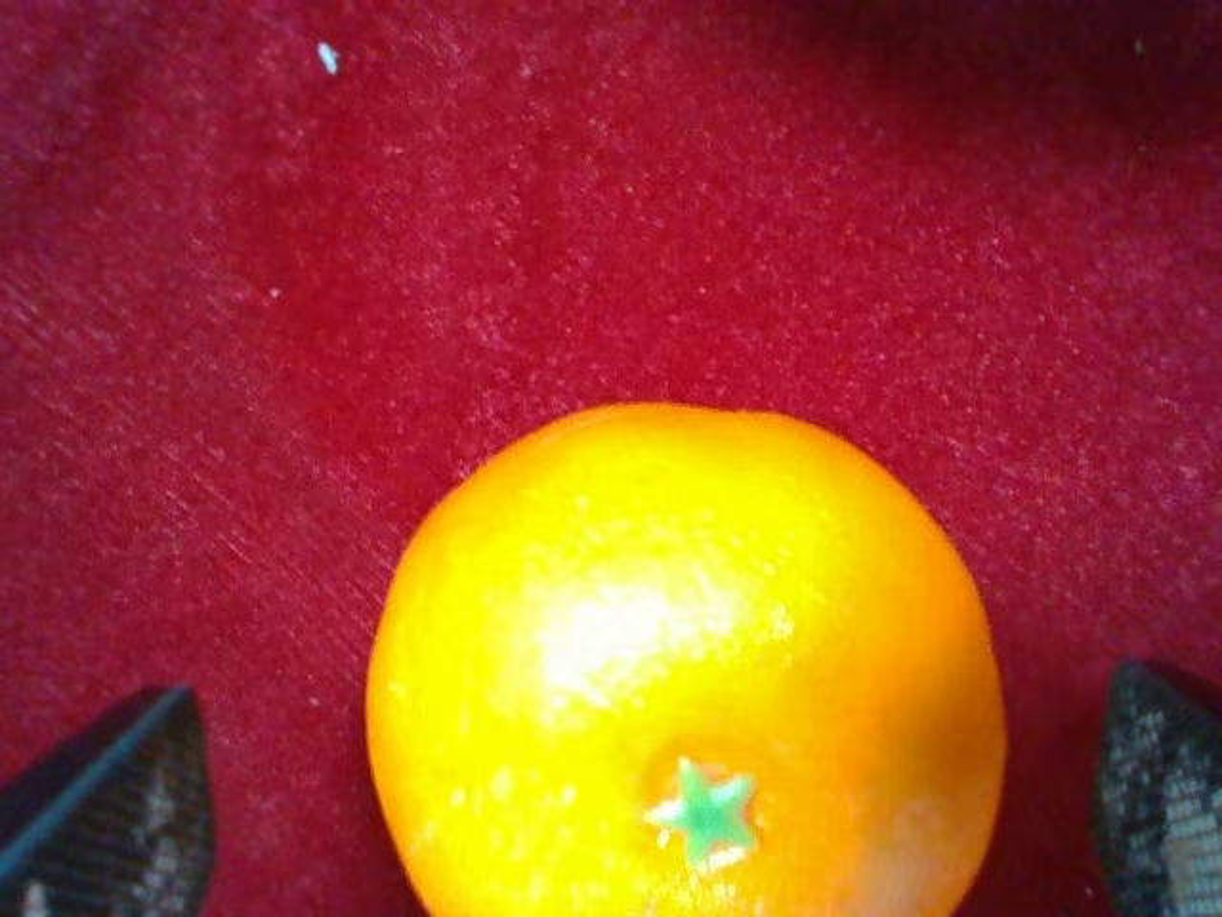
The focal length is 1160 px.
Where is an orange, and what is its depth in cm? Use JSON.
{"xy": [684, 669], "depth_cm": 11.5}
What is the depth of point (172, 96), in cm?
15.4
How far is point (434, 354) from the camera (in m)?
0.161
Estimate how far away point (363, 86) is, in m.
0.154
